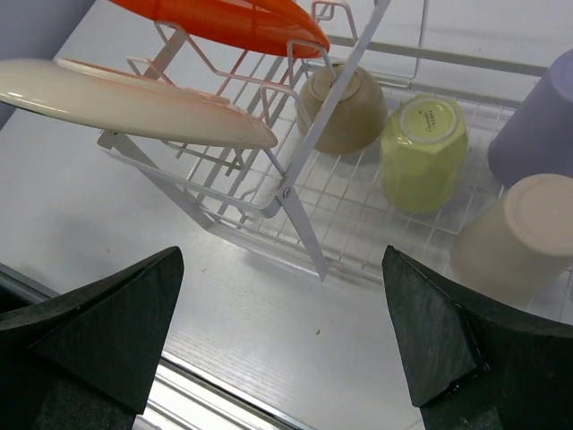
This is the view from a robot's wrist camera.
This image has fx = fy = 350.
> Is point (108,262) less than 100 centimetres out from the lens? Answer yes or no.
Yes
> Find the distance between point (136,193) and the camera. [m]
0.546 metres
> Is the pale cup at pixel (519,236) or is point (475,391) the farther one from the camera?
The pale cup at pixel (519,236)
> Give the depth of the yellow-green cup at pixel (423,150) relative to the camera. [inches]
11.6 inches
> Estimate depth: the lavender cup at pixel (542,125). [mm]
294 millimetres
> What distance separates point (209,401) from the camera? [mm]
407 millimetres
